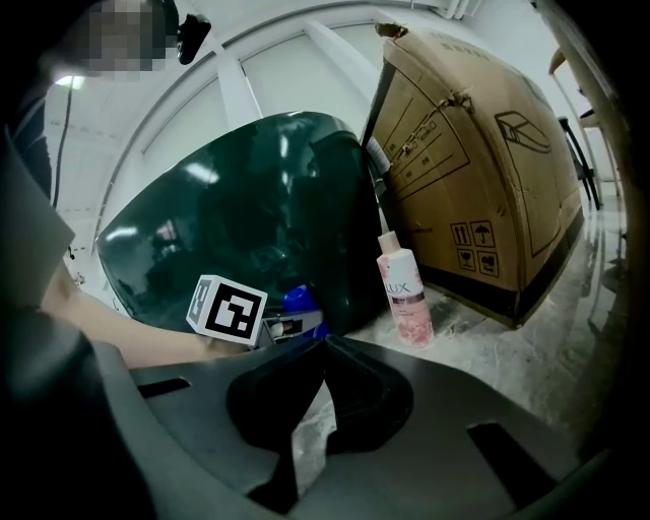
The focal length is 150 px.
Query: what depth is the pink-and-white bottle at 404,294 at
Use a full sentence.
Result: Along the camera's viewing axis, the pink-and-white bottle at 404,294 is 0.219 m out.
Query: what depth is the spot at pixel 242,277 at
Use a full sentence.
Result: Along the camera's viewing axis, the spot at pixel 242,277 is 0.284 m out.
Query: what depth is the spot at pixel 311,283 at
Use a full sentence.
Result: Along the camera's viewing axis, the spot at pixel 311,283 is 0.315 m out.
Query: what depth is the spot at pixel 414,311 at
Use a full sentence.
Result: Along the camera's viewing axis, the spot at pixel 414,311 is 0.218 m out.
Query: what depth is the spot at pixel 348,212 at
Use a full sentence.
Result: Along the camera's viewing axis, the spot at pixel 348,212 is 0.312 m out.
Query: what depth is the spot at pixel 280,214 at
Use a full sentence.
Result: Along the camera's viewing axis, the spot at pixel 280,214 is 0.270 m out.
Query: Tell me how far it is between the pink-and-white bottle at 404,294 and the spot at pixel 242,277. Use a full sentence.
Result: The distance of the pink-and-white bottle at 404,294 from the spot at pixel 242,277 is about 0.297 m.
